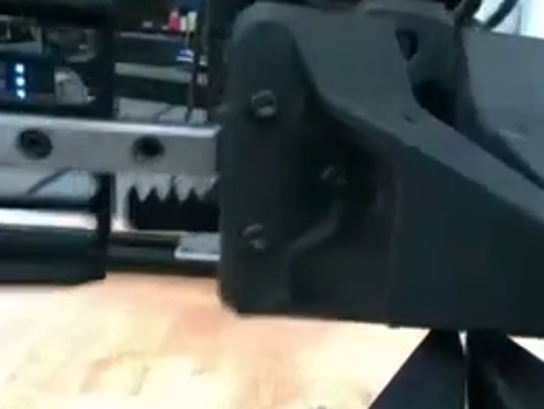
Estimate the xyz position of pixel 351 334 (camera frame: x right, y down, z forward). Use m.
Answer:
(0.072, 0.117, 0.600)

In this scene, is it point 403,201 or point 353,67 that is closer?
point 403,201

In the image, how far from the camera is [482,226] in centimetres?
8.4

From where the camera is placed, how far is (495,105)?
11.5 cm

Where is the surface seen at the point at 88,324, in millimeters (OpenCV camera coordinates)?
(-151, 102, 603)

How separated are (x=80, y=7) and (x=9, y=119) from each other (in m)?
0.026

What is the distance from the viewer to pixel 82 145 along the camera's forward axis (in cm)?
14.0

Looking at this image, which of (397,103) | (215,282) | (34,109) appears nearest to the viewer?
(397,103)

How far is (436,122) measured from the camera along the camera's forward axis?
0.332ft

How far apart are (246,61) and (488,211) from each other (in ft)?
0.192

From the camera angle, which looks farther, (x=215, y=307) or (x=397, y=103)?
(x=215, y=307)

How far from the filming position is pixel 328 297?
114 mm

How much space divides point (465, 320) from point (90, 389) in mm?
455

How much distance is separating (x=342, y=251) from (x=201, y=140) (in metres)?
0.044

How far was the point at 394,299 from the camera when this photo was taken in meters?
0.096

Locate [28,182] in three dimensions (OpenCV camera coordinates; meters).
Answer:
(-0.050, -0.004, 0.153)

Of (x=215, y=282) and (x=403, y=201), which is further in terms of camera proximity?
(x=215, y=282)

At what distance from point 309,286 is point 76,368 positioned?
451 mm

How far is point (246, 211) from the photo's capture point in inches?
5.04

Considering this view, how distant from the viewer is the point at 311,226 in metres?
0.123

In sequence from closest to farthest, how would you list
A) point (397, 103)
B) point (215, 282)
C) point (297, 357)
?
1. point (397, 103)
2. point (297, 357)
3. point (215, 282)

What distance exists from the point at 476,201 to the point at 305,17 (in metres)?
0.056

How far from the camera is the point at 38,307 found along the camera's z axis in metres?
0.634
